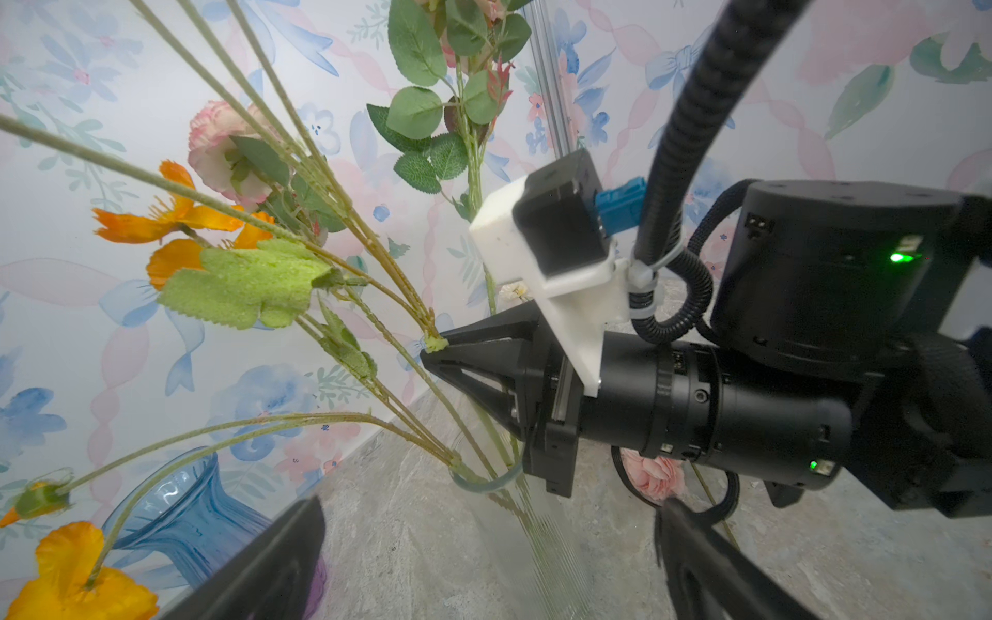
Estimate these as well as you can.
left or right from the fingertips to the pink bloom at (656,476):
Right
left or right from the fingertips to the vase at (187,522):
Left
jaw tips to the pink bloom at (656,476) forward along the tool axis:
199mm
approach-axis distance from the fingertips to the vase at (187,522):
155mm
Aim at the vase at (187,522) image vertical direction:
Down
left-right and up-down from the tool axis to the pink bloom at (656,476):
185mm to the right; 223mm down
